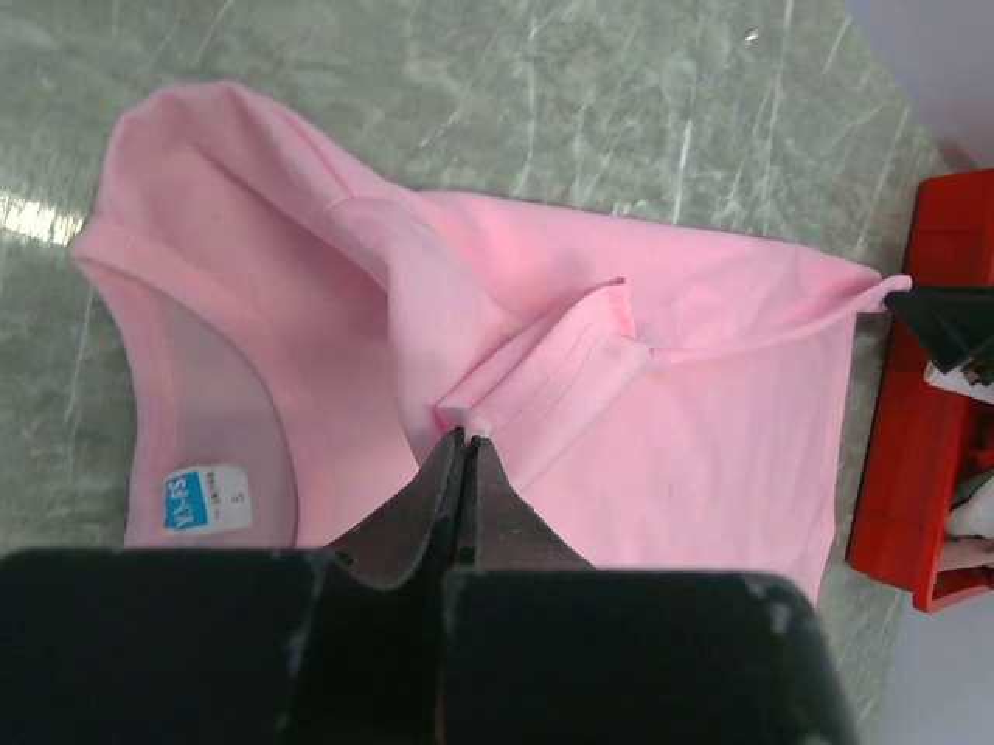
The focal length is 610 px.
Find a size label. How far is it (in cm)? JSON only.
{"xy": [205, 497], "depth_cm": 21.9}
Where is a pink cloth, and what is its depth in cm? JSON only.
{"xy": [319, 314], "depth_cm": 23.8}
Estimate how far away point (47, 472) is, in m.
0.191
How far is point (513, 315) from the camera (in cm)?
27.5
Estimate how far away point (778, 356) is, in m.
0.474
